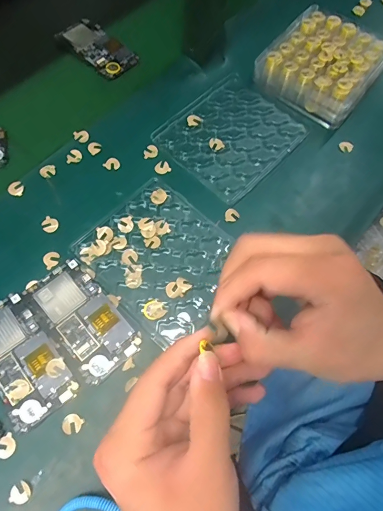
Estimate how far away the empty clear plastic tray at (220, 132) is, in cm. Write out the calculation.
Edge pixels: (191, 174), (267, 99)
Actual size ≈ 14.3 cm
Apparent size = √((267 − 191)² + (174 − 99)²) = 107 px
Focal length ≈ 360 px
Distance from the camera = focal length × actual size ÷ apparent size = 360 × 14.3 ÷ 107 = 48.1 cm
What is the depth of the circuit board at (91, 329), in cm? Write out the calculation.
Edge pixels: (46, 277), (119, 366)
Actual size ≈ 12.1 cm
Apparent size = √((119 − 46)² + (366 − 277)²) = 115 px
Distance from the camera = focal length × actual size ÷ apparent size = 360 × 12.1 ÷ 115 = 37.9 cm
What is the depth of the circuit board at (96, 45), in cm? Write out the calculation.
Edge pixels: (68, 27), (128, 70)
Actual size ≈ 11.2 cm
Apparent size = √((128 − 68)² + (70 − 27)²) = 74 px
Distance from the camera = focal length × actual size ÷ apparent size = 360 × 11.2 ÷ 74 = 54.5 cm
